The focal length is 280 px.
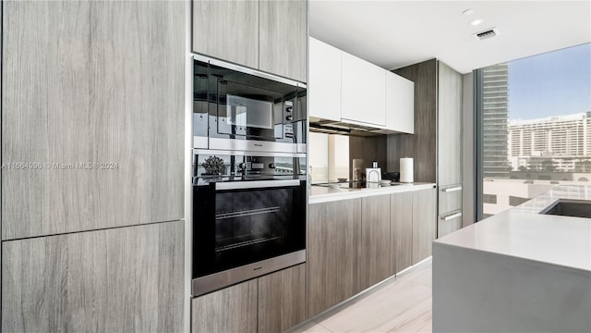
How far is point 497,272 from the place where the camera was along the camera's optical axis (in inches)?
25.0

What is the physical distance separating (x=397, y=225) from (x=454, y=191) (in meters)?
1.41

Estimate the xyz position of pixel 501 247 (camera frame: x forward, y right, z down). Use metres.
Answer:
(0.67, 0.48, 0.19)

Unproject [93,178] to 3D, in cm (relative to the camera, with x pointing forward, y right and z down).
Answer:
(115, -82, 5)

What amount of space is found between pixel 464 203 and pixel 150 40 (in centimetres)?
402

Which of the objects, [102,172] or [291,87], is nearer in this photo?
[102,172]

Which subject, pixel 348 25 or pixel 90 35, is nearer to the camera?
pixel 90 35

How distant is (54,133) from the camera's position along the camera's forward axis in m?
1.07

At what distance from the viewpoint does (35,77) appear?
103 cm

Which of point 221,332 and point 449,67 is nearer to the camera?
point 221,332

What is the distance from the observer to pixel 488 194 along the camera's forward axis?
3678 millimetres

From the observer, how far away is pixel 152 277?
4.26 ft

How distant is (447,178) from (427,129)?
26.5 inches

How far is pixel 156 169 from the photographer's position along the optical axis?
1.31 metres

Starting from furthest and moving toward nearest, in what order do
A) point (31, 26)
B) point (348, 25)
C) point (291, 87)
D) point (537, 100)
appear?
point (537, 100) > point (348, 25) > point (291, 87) > point (31, 26)

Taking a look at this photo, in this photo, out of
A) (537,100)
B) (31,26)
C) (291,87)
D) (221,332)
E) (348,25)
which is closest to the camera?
(31,26)

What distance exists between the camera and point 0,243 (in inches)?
38.4

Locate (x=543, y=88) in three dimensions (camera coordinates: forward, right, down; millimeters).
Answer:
(3332, 2914, -917)

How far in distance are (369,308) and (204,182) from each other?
1.67 meters

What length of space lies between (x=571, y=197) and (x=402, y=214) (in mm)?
1328

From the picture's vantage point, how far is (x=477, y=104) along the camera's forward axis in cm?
376

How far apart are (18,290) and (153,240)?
0.46m

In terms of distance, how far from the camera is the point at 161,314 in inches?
52.2
